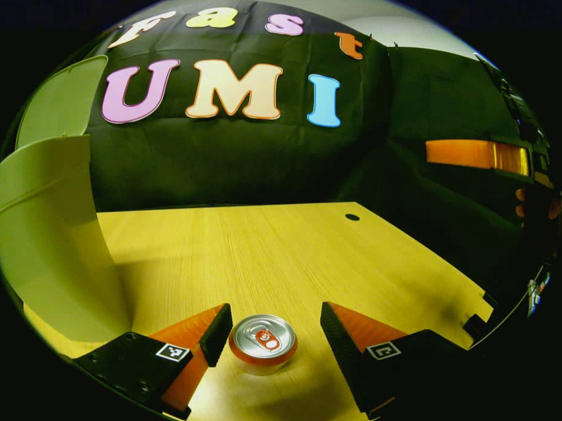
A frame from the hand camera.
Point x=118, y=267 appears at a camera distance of 26cm.
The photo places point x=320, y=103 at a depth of 65cm.
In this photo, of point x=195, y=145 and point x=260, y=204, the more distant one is point x=260, y=204.
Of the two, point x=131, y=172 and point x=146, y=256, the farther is point x=131, y=172.
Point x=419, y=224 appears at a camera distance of 75cm.
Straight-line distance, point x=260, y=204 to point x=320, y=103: 55cm.
